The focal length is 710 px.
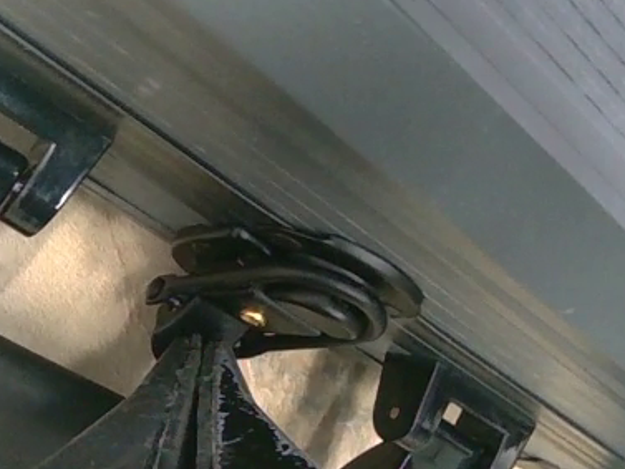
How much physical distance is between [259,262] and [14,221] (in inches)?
1.63

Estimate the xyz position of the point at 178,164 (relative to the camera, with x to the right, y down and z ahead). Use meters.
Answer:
(-0.022, -0.011, 0.112)

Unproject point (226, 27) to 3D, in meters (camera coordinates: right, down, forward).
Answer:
(-0.009, -0.022, 0.075)

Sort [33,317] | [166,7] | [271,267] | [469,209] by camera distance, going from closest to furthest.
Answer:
[166,7] < [469,209] < [271,267] < [33,317]

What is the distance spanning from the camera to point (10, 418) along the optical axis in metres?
0.124

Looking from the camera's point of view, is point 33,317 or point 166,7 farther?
point 33,317

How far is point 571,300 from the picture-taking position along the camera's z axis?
10.7 centimetres

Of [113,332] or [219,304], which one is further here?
[113,332]

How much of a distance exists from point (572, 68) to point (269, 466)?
0.064 m

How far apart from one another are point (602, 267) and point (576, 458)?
0.101m

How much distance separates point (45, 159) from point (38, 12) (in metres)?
0.028

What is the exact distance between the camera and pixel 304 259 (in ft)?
0.393

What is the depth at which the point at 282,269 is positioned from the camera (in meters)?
0.120

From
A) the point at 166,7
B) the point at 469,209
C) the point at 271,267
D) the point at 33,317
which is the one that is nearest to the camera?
the point at 166,7

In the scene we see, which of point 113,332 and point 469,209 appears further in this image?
point 113,332

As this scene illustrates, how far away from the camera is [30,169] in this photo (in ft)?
0.355

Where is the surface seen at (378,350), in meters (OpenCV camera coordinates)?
(0.015, 0.027, 0.167)

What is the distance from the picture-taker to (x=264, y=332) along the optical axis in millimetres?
143

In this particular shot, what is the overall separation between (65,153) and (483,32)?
0.211 feet

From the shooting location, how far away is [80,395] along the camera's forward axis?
13.2cm

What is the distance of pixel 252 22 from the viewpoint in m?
0.075

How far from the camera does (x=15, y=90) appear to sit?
0.343ft

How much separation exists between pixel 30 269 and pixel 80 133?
4.8cm
